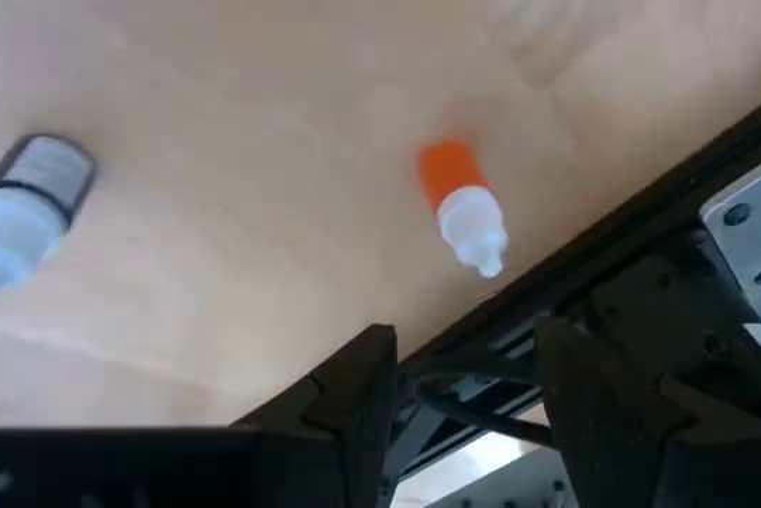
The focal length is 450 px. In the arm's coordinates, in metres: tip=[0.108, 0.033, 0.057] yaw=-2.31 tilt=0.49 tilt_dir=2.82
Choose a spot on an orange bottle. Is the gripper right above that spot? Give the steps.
Orange bottle: pixel (460, 205)
Going straight down, the gripper lands at: (429, 219)
Offset right in the picture: about 0.008 m
Offset up in the picture: about 0.009 m
Picture right, in the arm's axes = (cos(yaw), sin(yaw)) = (cos(-2.31), sin(-2.31)) = (-0.674, -0.739)
Picture up, in the arm's axes = (-sin(yaw), cos(yaw)) = (0.739, -0.674)
Move = offset right * picture right + offset up * picture up = 0.008 * (-0.674, -0.739) + 0.009 * (0.739, -0.674) = (0.001, -0.012) m
Target = tip + move = (0.108, 0.033) + (0.001, -0.012) = (0.109, 0.021) m
Length of the move = sqrt(0.001^2 + (-0.012)^2) = 0.012 m
Lined up (within 0.02 m)? 0.012 < 0.02, so yes
